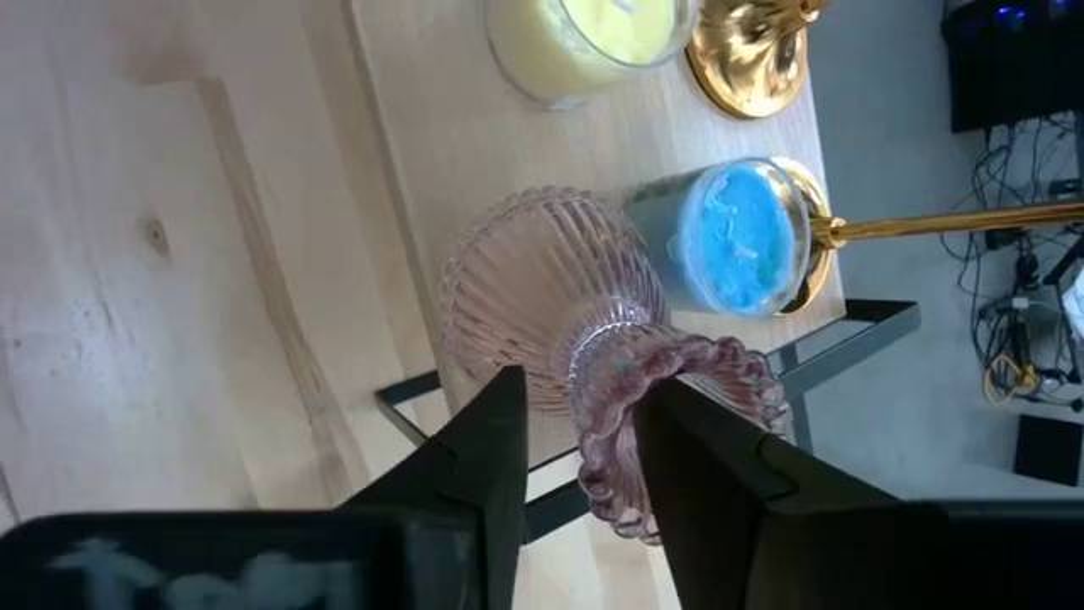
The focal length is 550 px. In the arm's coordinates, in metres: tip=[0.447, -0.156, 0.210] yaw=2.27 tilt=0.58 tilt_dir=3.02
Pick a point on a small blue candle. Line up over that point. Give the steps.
Small blue candle: at (713, 219)
Spot straight below the gripper: (387, 342)
Error right in the image ≈ 0.069 m
Error up in the image ≈ 0.046 m
Image right, in the arm's axes = (cos(yaw), sin(yaw)) = (cos(2.27), sin(2.27)) = (-0.644, 0.765)
Image up, in the arm's axes = (-sin(yaw), cos(yaw)) = (-0.765, -0.644)
Move = error right · image right + error up · image up = 0.069 · (-0.644, 0.765) + 0.046 · (-0.765, -0.644) = (-0.080, 0.023) m
New position = tip + move = (0.447, -0.156) + (-0.080, 0.023) = (0.367, -0.133) m
Distance to move = √((-0.080)² + 0.023²) = 0.083 m
Lined up already (within 0.02 m)? 0.083 ≥ 0.02, so no
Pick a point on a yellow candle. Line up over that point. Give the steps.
Yellow candle: at (573, 44)
Spot straight below the gripper: (387, 342)
Error right in the image ≈ 0.015 m
Error up in the image ≈ 0.089 m
Image right, in the arm's axes = (cos(yaw), sin(yaw)) = (cos(2.27), sin(2.27)) = (-0.644, 0.765)
Image up, in the arm's axes = (-sin(yaw), cos(yaw)) = (-0.765, -0.644)
Move = error right · image right + error up · image up = 0.015 · (-0.644, 0.765) + 0.089 · (-0.765, -0.644) = (-0.078, -0.046) m
New position = tip + move = (0.447, -0.156) + (-0.078, -0.046) = (0.369, -0.202) m
Distance to move = √((-0.078)² + (-0.046)²) = 0.091 m
Lined up already (within 0.02 m)? 0.091 ≥ 0.02, so no
